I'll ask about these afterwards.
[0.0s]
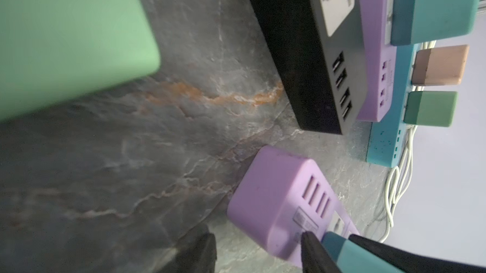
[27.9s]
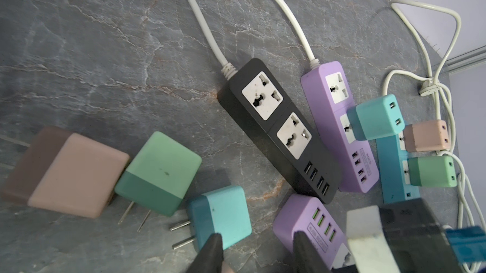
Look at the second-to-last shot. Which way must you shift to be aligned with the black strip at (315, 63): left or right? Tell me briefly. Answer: Going by the photo, right.
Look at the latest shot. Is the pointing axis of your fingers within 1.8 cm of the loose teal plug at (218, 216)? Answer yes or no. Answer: No
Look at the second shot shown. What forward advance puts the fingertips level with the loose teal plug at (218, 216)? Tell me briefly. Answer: About 4.2 cm along the axis.
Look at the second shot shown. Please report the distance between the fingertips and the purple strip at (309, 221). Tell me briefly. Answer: Looks like 10.5 cm.
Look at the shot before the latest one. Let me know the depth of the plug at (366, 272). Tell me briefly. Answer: The depth is 10.1 cm.
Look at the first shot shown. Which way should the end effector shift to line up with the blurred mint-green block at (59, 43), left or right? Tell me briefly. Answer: Left for the blurred mint-green block at (59, 43).
